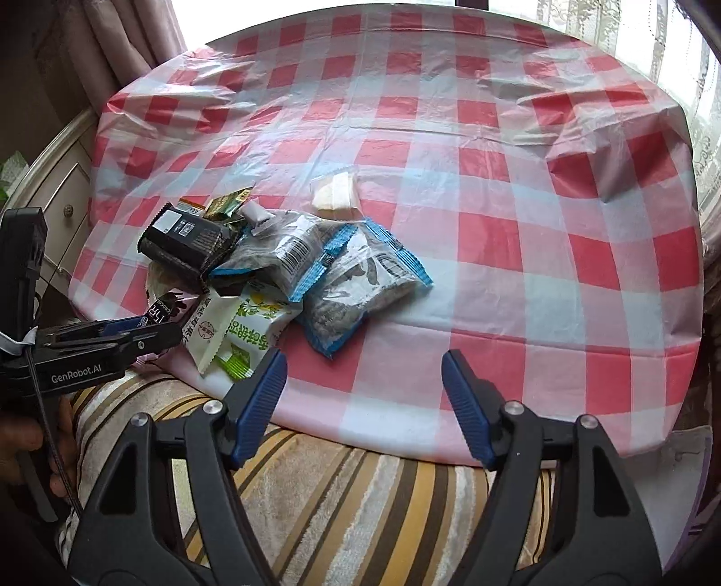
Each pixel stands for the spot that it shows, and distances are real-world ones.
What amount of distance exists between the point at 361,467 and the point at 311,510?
38 mm

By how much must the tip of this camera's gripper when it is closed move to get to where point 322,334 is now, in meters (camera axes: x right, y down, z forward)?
(-0.027, -0.003, 0.042)

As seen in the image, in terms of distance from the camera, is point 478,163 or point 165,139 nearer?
point 478,163

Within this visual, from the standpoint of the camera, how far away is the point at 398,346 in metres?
0.178

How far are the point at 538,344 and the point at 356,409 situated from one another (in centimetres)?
13.2

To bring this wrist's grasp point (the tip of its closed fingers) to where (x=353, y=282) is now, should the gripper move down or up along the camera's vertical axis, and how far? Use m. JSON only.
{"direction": "up", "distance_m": 0.035}

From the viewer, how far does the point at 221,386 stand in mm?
168

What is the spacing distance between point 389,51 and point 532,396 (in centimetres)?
50.4

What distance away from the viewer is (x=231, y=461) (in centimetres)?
5.7

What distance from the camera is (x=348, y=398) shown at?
0.163 meters

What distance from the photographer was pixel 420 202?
0.791 feet

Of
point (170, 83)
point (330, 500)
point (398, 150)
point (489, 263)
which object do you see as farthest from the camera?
point (170, 83)

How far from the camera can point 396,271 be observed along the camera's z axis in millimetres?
189

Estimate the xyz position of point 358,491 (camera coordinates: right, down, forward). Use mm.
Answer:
(-3, 101, 105)

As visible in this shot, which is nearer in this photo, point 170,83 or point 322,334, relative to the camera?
point 322,334

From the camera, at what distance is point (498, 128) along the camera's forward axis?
0.953ft

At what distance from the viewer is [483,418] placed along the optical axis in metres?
0.070

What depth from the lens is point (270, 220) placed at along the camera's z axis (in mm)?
191

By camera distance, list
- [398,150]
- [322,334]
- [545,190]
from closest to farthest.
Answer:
[322,334] → [545,190] → [398,150]

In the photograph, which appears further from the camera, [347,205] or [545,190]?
[545,190]

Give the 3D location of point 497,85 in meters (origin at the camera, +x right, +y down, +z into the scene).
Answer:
(0.194, -0.286, 0.299)

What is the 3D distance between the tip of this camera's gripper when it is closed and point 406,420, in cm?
5.8

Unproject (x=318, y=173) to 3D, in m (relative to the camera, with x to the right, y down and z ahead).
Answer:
(-0.049, -0.113, 0.277)

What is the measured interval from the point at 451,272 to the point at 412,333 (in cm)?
5.6

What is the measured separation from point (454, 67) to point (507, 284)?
36.1 cm

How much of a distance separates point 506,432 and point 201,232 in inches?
9.44

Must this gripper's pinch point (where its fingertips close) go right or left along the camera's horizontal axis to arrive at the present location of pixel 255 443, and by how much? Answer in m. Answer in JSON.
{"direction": "left", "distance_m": 0.035}
